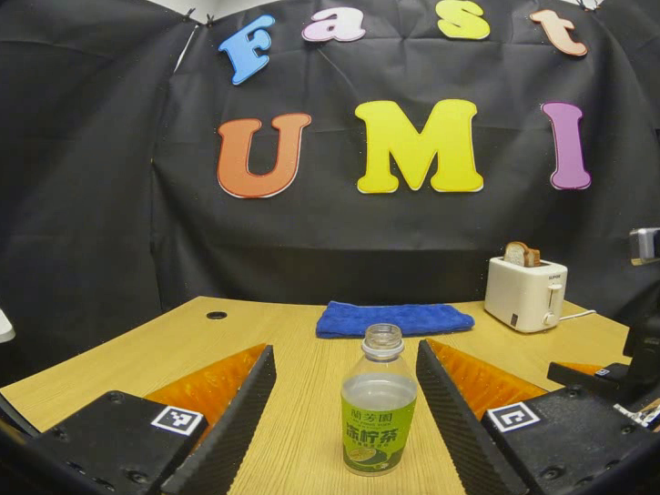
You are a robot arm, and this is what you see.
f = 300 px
| point (x=162, y=152) distance from lens | 84.3 cm |
| point (x=358, y=20) observed depth | 68.9 cm |
| point (x=145, y=126) depth from viewpoint | 79.3 cm |
| camera-nearest of point (x=376, y=385) and point (x=518, y=35) | Point (x=376, y=385) |
| point (x=373, y=12) camera distance | 67.6 cm |
| point (x=258, y=215) observed depth | 79.5 cm |
| range point (x=162, y=152) to point (x=145, y=126) | 13.6 cm |
